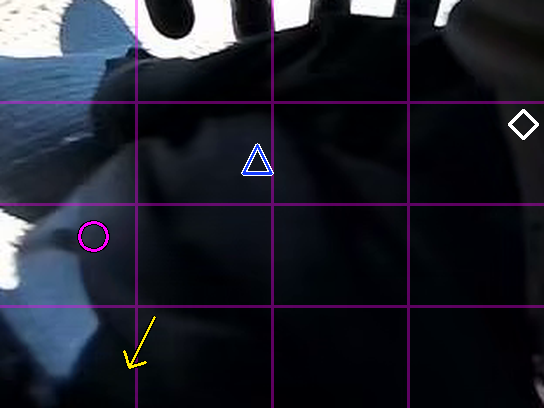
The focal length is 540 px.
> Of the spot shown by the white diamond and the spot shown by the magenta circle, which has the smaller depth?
spot shown by the white diamond
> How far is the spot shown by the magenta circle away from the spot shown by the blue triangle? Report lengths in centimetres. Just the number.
3.4
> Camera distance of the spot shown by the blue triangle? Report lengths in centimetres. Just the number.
10.3
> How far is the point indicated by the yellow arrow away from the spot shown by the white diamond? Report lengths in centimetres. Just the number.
7.1
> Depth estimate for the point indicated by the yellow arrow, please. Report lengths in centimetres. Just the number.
9.3
